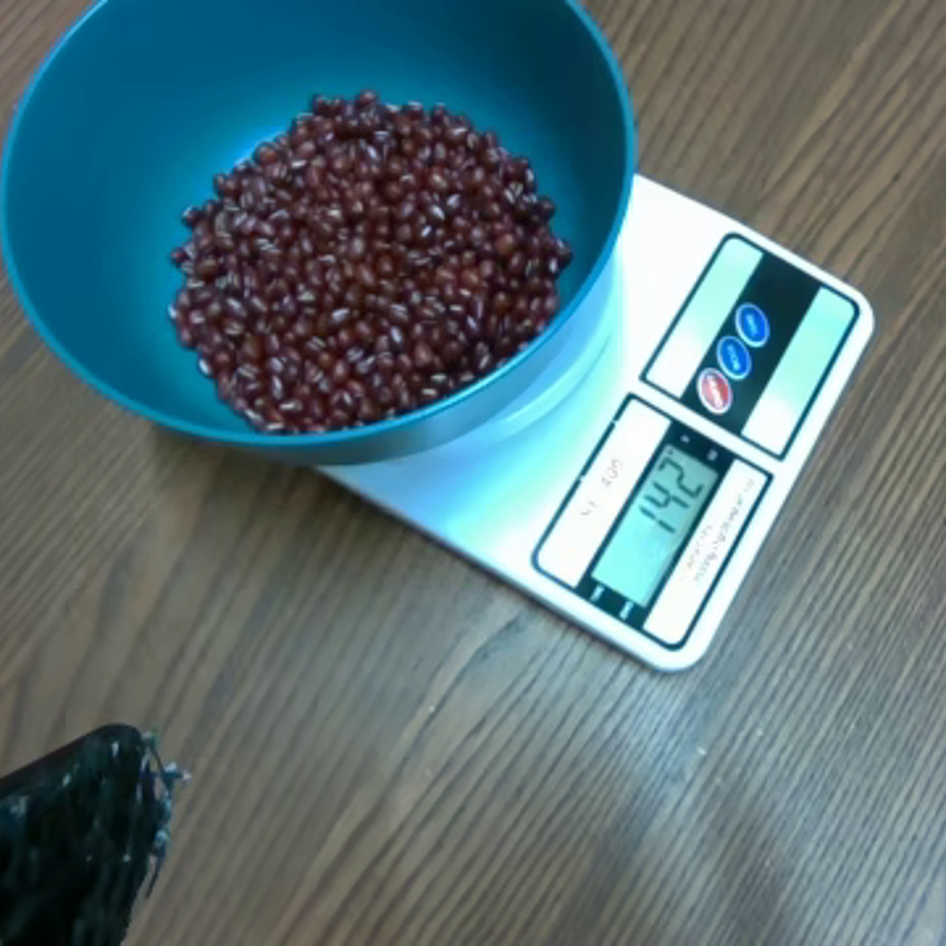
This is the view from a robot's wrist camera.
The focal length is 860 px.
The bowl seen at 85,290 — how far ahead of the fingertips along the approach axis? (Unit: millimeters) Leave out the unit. 165
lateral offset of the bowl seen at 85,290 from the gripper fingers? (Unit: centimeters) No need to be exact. 14 left
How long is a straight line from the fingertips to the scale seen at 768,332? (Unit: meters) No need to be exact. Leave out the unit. 0.23
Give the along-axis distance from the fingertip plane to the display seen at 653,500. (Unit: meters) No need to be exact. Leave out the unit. 0.18
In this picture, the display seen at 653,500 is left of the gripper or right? right
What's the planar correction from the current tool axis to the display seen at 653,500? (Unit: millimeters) 26 right, 57 down
